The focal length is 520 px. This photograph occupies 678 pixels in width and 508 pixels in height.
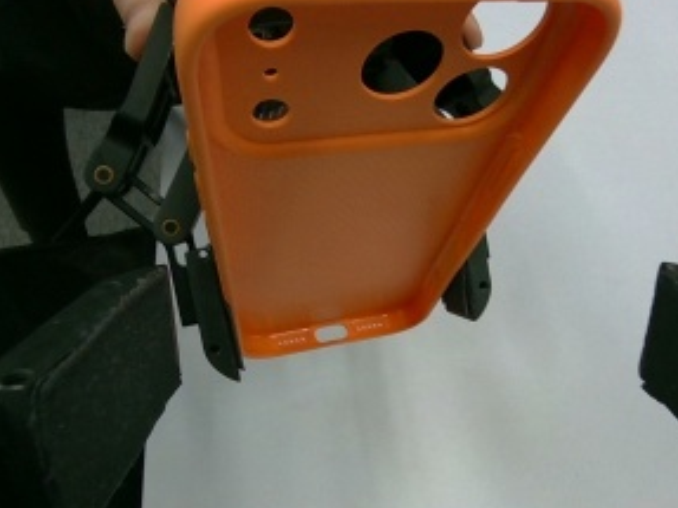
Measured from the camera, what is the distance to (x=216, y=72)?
89 mm

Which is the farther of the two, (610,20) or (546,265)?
(546,265)

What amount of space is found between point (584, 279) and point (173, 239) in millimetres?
239

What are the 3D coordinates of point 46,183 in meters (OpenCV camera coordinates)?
(-0.267, -0.065, 0.480)

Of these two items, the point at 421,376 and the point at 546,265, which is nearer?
the point at 421,376

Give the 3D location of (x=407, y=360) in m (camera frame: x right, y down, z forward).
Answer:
(0.036, 0.055, 0.264)

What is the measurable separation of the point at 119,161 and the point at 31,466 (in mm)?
101

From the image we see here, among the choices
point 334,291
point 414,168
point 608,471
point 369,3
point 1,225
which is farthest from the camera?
point 1,225

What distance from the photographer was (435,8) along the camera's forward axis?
8.3 cm

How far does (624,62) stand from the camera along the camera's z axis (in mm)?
402

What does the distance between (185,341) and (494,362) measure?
0.161 metres

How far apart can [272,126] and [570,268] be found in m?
0.246

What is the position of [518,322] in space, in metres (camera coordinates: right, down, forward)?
(0.098, 0.037, 0.276)

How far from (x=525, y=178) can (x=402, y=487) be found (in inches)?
8.23

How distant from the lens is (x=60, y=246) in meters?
0.443

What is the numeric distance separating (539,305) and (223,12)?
10.02 inches

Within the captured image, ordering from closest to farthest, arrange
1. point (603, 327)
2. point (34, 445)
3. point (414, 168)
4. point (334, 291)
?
point (34, 445), point (414, 168), point (334, 291), point (603, 327)

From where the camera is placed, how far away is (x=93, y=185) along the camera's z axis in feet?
0.469

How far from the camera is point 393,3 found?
0.081 meters

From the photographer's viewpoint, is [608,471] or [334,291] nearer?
[334,291]

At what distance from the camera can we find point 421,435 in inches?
9.59

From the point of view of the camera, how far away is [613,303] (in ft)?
0.931

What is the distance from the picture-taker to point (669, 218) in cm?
31.7
